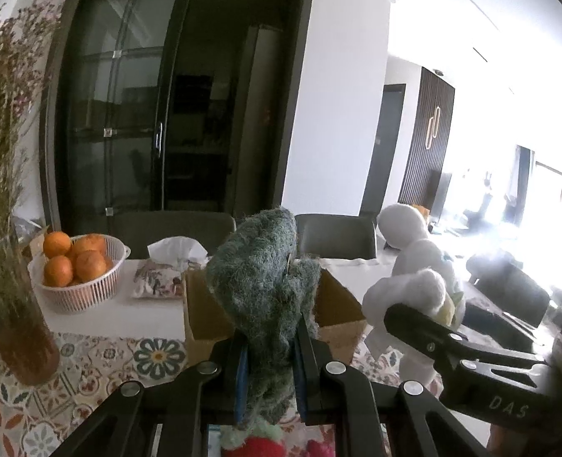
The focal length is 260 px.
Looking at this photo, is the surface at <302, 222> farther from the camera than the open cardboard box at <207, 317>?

Yes

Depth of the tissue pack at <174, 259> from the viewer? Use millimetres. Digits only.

522

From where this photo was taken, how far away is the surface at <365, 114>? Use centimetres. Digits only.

150.4

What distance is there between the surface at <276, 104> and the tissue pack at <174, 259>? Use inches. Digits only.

54.0

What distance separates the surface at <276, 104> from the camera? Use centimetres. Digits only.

154.8

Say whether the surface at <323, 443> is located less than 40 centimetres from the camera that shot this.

Yes

